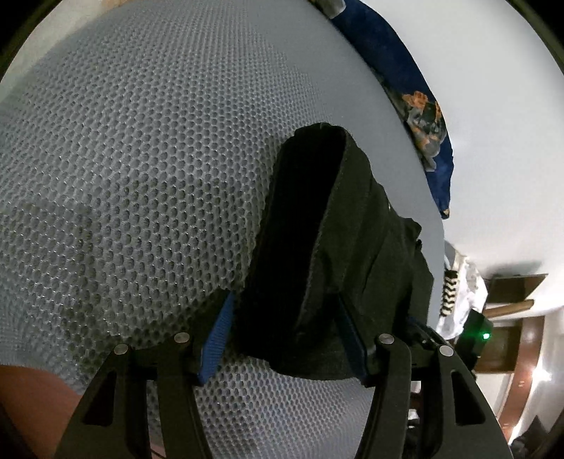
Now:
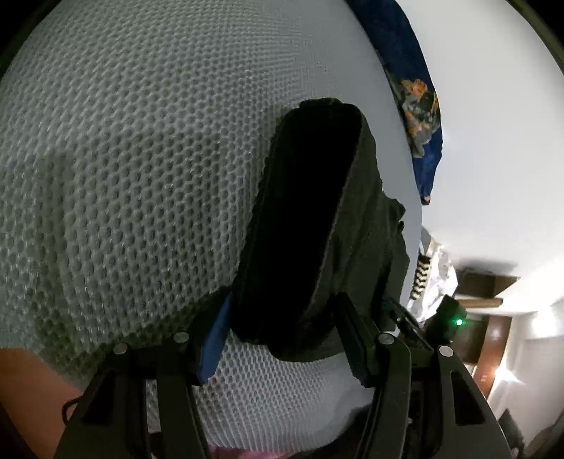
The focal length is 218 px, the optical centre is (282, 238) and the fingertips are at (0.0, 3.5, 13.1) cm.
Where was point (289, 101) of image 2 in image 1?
[289, 129]
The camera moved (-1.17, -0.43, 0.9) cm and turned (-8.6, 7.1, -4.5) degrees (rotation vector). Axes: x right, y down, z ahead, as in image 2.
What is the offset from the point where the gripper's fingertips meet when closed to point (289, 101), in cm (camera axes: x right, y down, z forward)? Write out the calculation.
Same point in image 1: (289, 129)
Lens distortion: large, but it has little effect on this depth
Without the rotation = (289, 129) rotated by (8.6, -7.1, 4.5) degrees = (272, 84)
Parallax in x = 272 - 289 = -17 px
Pixels from centre = 272 - 282 = -10 px
Depth = (focal length * move right - pixels from centre * move ahead) / parallax = (218 * (-1.17) - (-10) * 0.9) / (-17) = (-255.06 - (-9)) / (-17) = -246.06 / (-17) = 14.5 cm
Right of the camera ≈ 0.6 cm
Down from the camera ≈ -10.6 cm
Offset = (right, down, depth) - fingertips = (0.6, -10.6, 14.5) - (0.0, 3.5, 13.1) = (0.6, -14.1, 1.4) cm
If I closed now, would that point be between the fingertips? no
